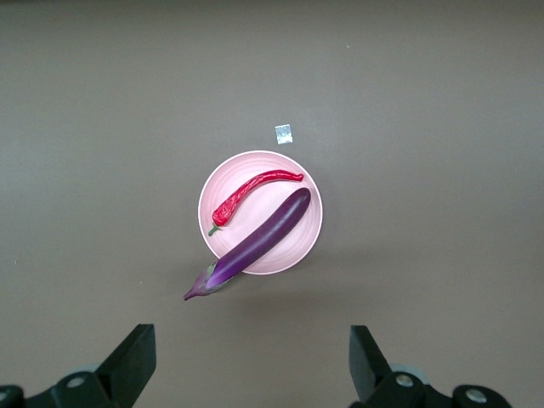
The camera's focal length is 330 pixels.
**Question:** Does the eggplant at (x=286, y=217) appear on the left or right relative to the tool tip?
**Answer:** Right

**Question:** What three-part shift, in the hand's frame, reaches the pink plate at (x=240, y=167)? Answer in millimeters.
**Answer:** Left: 44 mm; up: 94 mm; forward: 376 mm

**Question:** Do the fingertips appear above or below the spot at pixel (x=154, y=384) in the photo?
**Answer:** Above

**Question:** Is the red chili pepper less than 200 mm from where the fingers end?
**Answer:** No

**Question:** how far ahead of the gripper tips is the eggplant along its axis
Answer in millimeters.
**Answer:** 331 mm

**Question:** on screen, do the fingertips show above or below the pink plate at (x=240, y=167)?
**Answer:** Below

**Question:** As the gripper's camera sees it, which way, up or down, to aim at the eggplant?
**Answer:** Up

